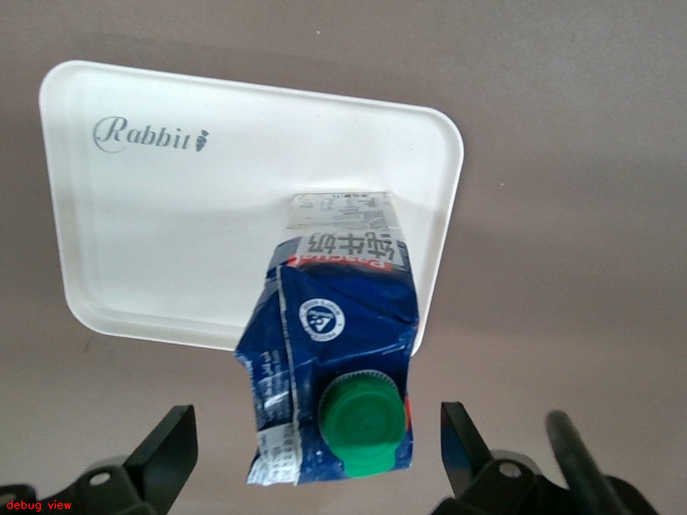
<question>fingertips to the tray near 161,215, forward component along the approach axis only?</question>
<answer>For the fingertips to be even with the tray near 161,215, the arm must advance 17.3 cm.</answer>
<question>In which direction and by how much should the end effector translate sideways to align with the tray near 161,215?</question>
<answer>I need to move sideways to line up with the tray near 161,215, and the move is 13.3 cm left.</answer>
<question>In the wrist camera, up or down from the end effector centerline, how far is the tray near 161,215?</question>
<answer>In the end effector's frame, the tray near 161,215's up/down displacement from the approach line is 7.5 cm up.</answer>
